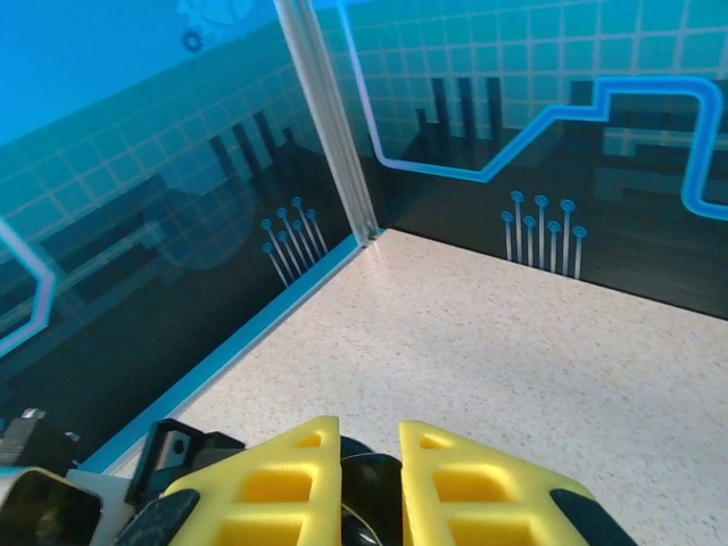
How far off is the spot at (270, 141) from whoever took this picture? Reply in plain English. Depth: 29.2 inches.
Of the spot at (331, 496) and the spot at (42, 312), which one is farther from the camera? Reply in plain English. Farther: the spot at (42, 312)
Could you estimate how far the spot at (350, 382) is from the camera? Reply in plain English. Depth: 24.8 inches.
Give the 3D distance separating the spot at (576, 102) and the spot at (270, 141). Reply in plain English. Close to 18.3 inches.
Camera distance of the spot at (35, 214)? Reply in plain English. Roughly 21.2 inches from the viewpoint.
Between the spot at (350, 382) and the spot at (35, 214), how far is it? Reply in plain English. approx 17.8 inches
